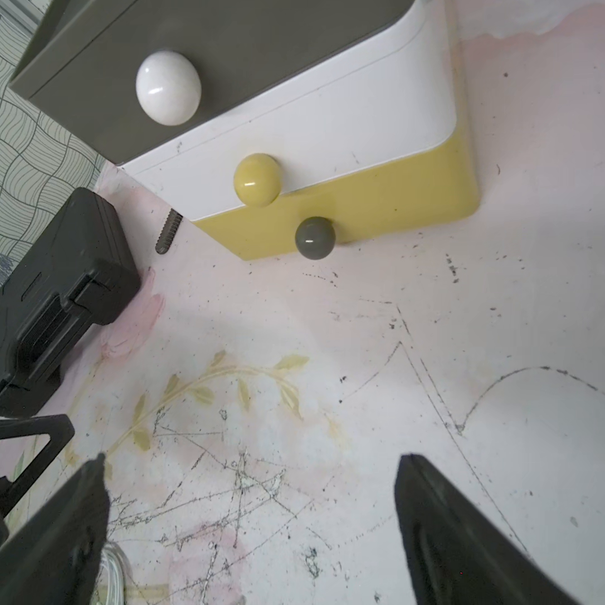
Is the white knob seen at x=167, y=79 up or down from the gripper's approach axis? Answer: up
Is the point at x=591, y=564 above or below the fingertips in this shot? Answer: below
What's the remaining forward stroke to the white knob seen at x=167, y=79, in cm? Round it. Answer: around 11 cm
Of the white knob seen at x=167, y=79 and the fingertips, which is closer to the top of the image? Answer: the white knob seen at x=167, y=79
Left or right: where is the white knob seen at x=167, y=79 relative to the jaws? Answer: left
